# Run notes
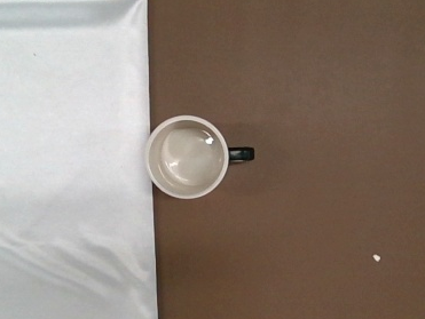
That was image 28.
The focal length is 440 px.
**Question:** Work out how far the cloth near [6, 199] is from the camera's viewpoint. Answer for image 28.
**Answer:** 60.5 cm

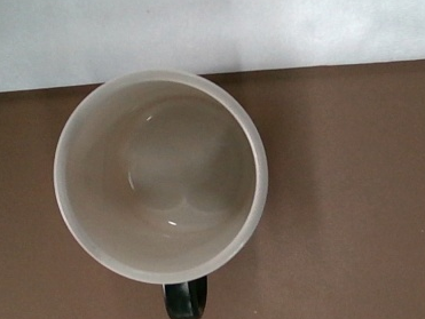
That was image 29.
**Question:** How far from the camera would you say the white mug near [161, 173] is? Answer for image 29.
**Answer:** 28.2 cm

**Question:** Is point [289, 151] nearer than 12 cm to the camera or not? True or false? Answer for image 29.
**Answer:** False

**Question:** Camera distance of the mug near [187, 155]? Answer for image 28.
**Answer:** 58.4 cm

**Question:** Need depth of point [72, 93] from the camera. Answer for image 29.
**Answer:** 28.5 cm

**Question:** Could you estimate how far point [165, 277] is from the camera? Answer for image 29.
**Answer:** 20.0 cm

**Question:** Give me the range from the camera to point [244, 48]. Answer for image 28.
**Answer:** 57.8 cm

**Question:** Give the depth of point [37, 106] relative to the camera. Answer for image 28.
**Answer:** 59.6 cm

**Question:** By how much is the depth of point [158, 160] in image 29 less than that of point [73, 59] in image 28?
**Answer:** 30.9 cm

